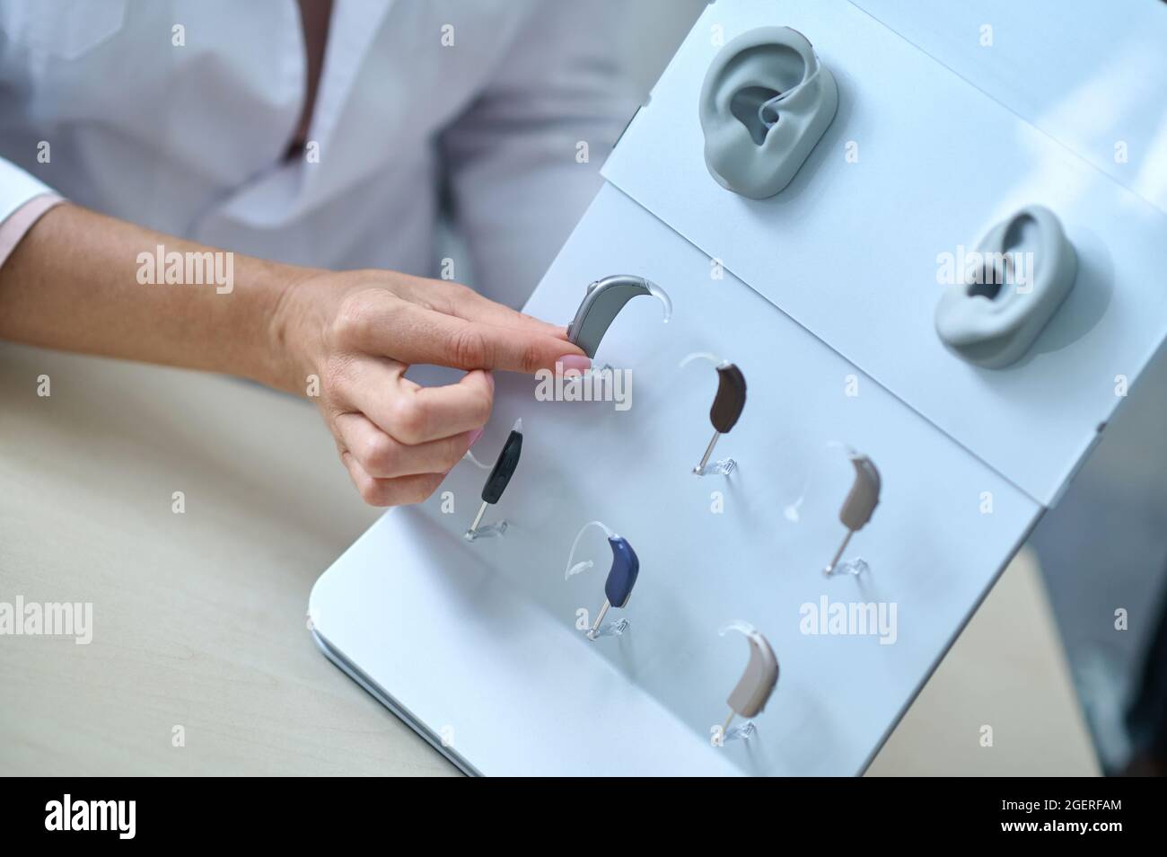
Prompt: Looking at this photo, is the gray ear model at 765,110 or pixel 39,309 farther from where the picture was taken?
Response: pixel 39,309

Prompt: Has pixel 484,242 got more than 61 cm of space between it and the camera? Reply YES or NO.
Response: YES

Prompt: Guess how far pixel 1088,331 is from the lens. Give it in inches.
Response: 20.0 in

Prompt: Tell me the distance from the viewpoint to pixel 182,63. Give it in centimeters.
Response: 69.0 cm

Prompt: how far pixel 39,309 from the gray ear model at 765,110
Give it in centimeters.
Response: 33.2 cm

